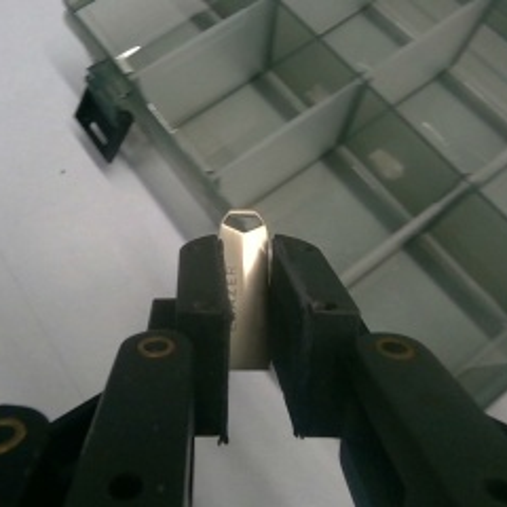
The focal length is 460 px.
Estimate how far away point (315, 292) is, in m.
0.077
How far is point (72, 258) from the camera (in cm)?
18.3
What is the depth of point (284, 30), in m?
0.176
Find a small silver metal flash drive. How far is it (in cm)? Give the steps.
Pixel: (243, 235)
Edges: (243, 210), (243, 368)
Apparent size = 368 - 210 = 158 px
Physical size: about 3.2 cm
Depth = focal length * physical size / apparent size = 460 * 3.2 / 158 = 9.3 cm
